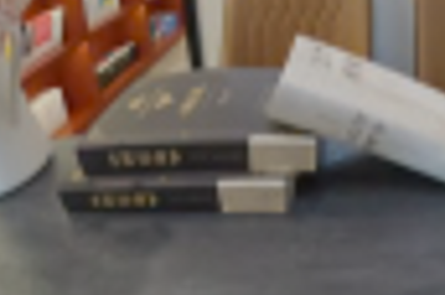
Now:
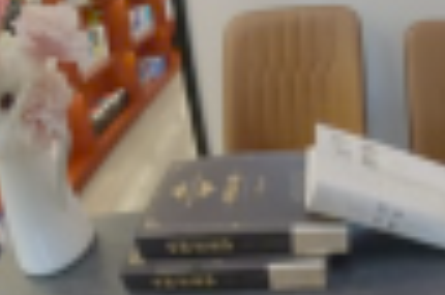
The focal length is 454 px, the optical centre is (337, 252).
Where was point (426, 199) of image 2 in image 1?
[418, 118]
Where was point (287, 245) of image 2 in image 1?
[243, 160]
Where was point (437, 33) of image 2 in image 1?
out of view
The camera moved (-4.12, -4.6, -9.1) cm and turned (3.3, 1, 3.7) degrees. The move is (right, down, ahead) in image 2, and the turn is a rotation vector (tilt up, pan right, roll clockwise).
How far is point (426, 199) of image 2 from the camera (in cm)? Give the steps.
Same point in image 1: (418, 118)
Lens distortion: too large to triangulate
Depth by eye ≈ 51.1 cm
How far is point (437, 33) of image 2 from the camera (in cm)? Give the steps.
Same point in image 1: out of view, so can't triangulate
Depth by eye ≈ 97.2 cm
